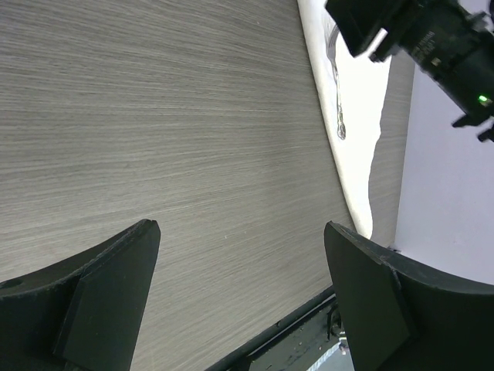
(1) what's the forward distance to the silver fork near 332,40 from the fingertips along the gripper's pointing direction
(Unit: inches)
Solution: 15.7
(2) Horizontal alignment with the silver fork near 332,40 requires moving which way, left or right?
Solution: right
